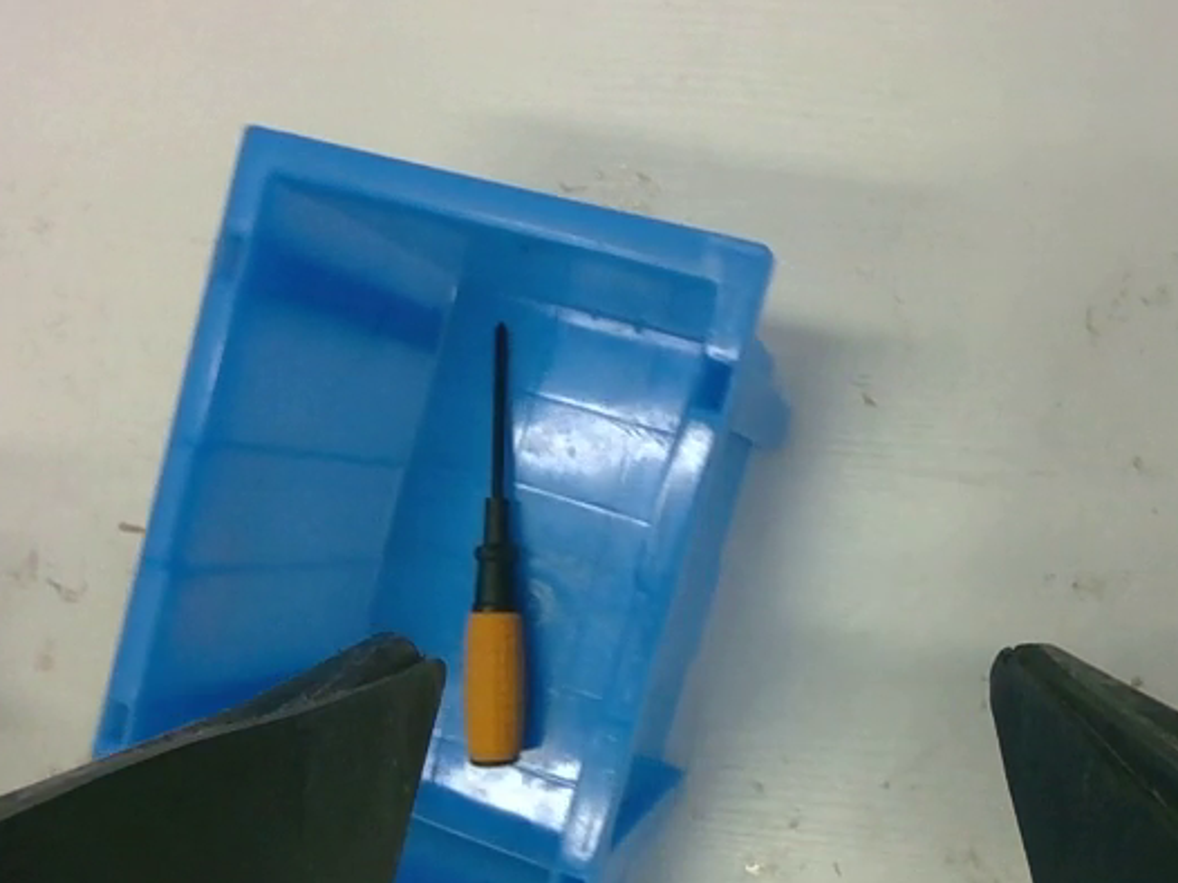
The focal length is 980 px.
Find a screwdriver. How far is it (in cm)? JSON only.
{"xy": [496, 639], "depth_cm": 34.6}
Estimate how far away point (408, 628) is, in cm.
37.3
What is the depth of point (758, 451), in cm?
35.0
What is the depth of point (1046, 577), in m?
0.332
